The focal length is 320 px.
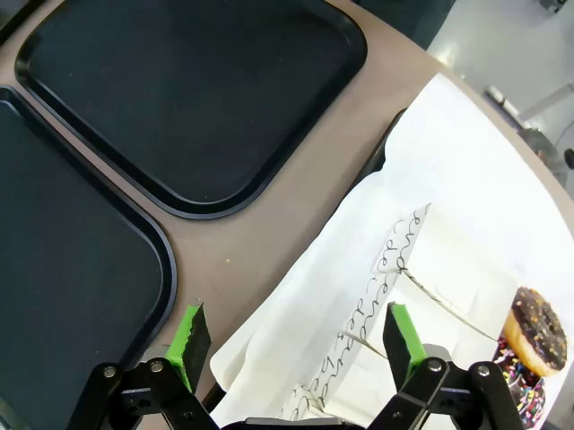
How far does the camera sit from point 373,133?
0.914ft

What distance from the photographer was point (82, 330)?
0.220 metres

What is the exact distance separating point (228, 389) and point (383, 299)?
0.396ft

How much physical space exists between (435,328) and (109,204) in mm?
275

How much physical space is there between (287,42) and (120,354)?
0.318 metres

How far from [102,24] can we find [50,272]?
26.1 cm

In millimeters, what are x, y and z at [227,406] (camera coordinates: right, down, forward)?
(-40, 124, 191)

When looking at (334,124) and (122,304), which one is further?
(334,124)

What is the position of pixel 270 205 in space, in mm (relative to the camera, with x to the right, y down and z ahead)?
(-14, -12, 256)

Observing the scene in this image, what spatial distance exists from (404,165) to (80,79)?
31.4 cm

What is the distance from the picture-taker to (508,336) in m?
0.215

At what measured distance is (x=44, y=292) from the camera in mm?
220

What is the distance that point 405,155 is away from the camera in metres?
0.249

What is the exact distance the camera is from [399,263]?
0.718ft

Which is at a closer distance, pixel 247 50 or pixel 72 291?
pixel 72 291

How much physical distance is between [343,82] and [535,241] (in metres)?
0.260

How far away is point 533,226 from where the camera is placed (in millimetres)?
275

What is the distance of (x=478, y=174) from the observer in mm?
262

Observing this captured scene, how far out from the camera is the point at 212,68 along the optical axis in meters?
0.271

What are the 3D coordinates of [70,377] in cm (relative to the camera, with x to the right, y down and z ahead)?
(-18.5, 13.3, 21.0)
